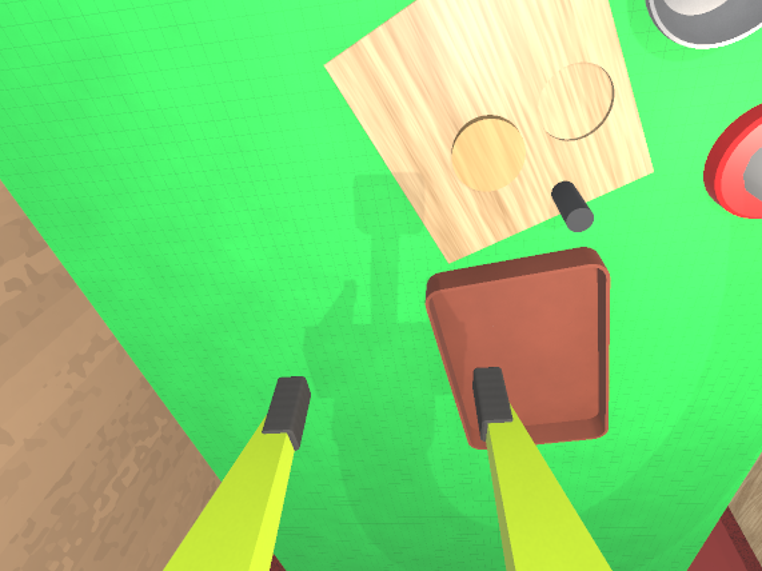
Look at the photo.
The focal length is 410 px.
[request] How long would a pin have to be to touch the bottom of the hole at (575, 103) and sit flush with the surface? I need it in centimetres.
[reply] 0.5 cm
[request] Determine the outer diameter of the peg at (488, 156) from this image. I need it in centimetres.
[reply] 5.4 cm
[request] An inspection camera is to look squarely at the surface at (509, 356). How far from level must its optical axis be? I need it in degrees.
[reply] 90 degrees
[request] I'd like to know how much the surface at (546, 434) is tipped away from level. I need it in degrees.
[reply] 89 degrees
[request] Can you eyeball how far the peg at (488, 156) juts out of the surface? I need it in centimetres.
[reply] 1.1 cm
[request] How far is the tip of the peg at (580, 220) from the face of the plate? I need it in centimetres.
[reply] 4.9 cm
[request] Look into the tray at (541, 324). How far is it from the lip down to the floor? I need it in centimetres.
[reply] 2.6 cm
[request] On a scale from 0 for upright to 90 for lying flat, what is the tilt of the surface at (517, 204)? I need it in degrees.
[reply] 90 degrees
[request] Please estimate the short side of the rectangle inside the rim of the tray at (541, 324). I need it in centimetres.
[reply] 15.9 cm
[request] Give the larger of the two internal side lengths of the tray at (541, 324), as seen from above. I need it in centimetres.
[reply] 24.9 cm
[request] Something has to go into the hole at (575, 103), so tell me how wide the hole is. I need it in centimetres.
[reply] 5.2 cm
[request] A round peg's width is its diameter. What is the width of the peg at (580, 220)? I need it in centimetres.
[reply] 1.9 cm
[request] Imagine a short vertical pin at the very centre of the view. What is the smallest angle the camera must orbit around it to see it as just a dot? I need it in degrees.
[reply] 37 degrees
